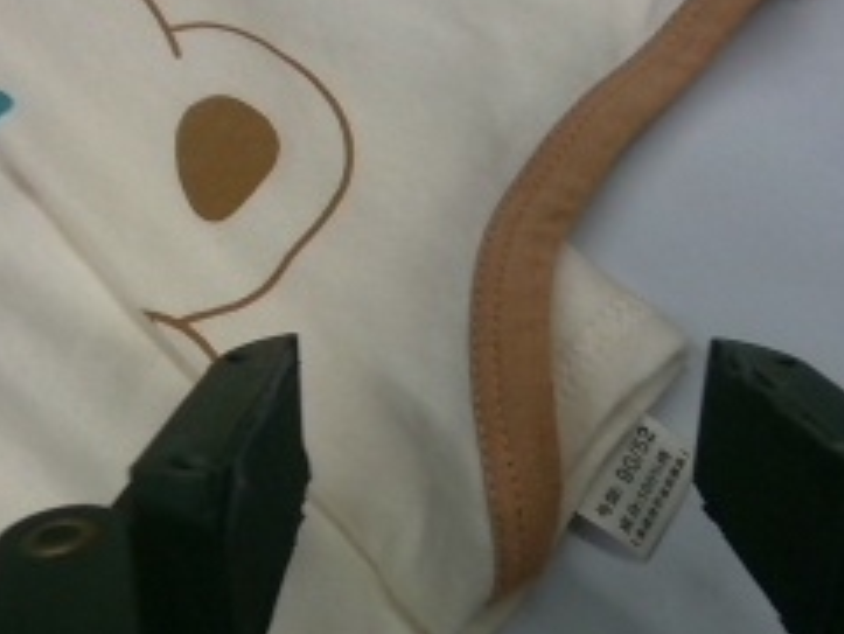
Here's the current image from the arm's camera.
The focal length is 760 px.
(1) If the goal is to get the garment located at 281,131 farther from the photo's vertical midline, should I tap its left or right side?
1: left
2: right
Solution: 2
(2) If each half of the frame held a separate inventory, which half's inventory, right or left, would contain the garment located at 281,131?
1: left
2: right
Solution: 1
